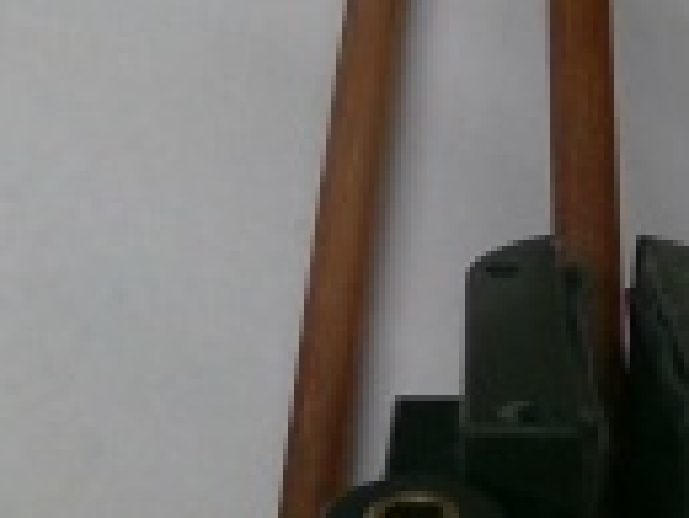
The depth of the point at column 419, row 157 minus the depth of the point at column 483, row 413 comes out to 2.8 in.
The depth of the point at column 462, row 120 minus the depth of the point at column 499, row 509 comes out to 3.1 in.
Judging by eye, the point at column 40, row 146 is 6.2 in from the camera.
